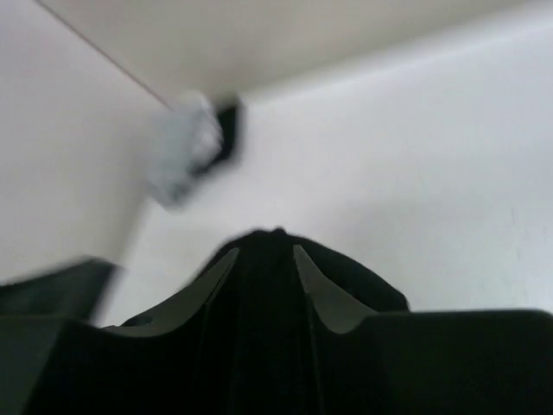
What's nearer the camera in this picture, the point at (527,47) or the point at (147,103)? point at (527,47)
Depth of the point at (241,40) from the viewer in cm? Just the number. 62.3
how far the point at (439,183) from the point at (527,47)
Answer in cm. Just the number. 18.4
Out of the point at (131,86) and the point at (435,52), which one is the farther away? point at (131,86)
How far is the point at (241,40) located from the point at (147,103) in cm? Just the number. 36.1
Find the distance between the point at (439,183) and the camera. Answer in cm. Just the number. 37.0
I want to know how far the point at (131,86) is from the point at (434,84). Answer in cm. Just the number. 70.1
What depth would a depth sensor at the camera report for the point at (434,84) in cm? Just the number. 42.5
